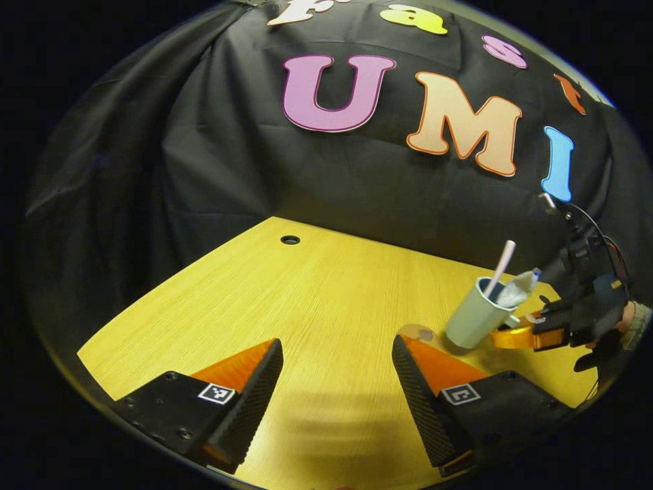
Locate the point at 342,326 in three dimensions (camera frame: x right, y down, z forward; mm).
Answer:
(25, 154, 340)

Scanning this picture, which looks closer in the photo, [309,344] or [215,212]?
[309,344]

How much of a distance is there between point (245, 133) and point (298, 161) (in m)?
0.208

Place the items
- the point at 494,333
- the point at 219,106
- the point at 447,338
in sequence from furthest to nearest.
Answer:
the point at 219,106 → the point at 447,338 → the point at 494,333

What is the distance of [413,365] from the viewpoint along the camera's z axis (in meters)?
0.092

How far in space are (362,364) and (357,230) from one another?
45.4cm

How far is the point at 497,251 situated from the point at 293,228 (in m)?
0.658

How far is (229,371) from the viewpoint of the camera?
0.273ft

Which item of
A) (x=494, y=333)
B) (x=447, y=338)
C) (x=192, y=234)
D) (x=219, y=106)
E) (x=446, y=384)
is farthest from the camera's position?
(x=192, y=234)

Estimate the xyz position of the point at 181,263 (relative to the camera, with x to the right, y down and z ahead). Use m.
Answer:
(-0.657, 0.088, 0.826)

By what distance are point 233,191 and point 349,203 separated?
1.215ft

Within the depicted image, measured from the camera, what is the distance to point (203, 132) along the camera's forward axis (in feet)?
1.806

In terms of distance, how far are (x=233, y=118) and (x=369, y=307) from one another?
0.706 metres

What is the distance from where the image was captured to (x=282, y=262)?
486 mm

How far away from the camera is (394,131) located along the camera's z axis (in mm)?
466

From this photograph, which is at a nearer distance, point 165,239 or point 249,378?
point 249,378

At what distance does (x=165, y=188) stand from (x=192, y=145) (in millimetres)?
230

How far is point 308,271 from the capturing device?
1.537ft

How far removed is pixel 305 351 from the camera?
282mm

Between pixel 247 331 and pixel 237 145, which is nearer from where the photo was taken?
pixel 247 331

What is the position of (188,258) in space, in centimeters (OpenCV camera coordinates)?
(-60.2, 5.9, 80.6)

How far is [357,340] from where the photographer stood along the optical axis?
314 mm

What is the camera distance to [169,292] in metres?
0.326
